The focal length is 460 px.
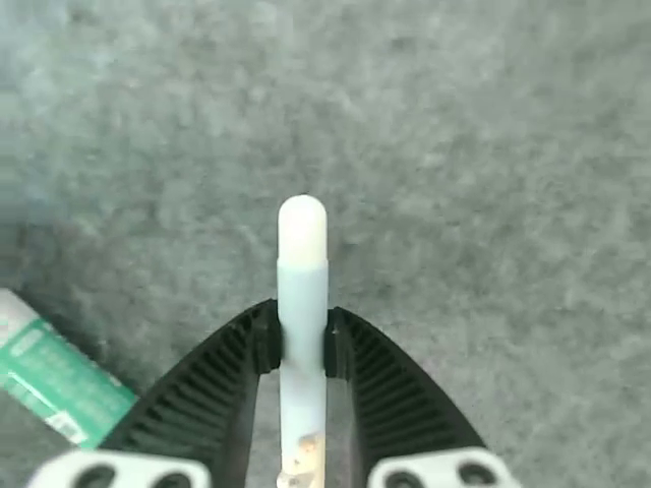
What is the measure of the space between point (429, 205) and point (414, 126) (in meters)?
0.022

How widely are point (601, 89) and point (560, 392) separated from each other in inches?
3.44

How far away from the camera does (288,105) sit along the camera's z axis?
0.118m

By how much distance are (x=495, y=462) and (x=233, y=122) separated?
0.096 meters

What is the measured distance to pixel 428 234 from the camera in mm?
127

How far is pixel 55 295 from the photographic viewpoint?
0.134 metres

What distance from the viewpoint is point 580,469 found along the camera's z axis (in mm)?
147

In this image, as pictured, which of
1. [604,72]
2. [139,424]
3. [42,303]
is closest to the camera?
[139,424]

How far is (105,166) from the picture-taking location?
123 millimetres

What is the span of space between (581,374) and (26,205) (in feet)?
0.546

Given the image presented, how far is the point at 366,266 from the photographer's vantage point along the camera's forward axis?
13.0 cm

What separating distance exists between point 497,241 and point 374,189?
1.47 inches

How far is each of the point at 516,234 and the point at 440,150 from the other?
0.032 m

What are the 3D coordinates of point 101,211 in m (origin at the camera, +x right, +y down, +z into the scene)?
(-0.065, -0.009, 0.127)

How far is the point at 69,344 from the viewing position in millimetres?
132

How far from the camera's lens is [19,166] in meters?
0.124

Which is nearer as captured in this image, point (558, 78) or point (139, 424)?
point (139, 424)

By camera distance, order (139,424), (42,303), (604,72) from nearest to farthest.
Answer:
(139,424), (604,72), (42,303)

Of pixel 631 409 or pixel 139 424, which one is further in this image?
pixel 631 409

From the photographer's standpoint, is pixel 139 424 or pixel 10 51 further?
pixel 10 51

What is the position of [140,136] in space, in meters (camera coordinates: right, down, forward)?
(-0.051, -0.028, 0.121)

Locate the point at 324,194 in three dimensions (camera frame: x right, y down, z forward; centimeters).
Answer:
(-0.3, -1.4, 12.4)

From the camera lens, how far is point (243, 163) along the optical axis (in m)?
0.122
